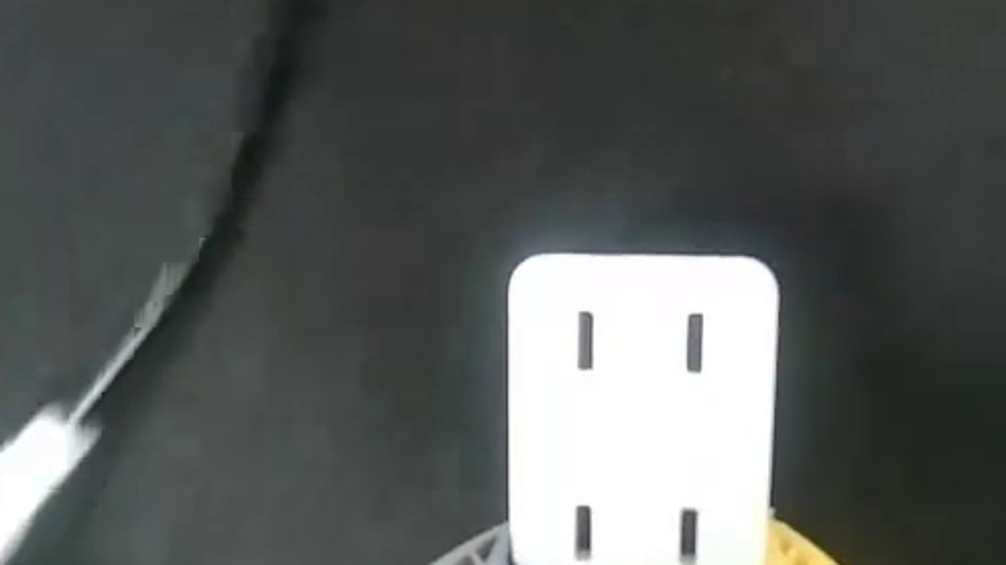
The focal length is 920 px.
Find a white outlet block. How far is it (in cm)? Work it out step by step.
Pixel: (643, 354)
Edges: (511, 482), (769, 487)
Size in pixels = √((769 − 511)² + (487 − 482)²) = 258 px
Physical size ≈ 3.0 cm
Distance = focal length × physical size ÷ size in pixels = 920 × 3.0 ÷ 258 = 10.7 cm
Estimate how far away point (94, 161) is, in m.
0.13
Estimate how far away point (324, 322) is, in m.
0.13
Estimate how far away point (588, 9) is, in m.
0.12
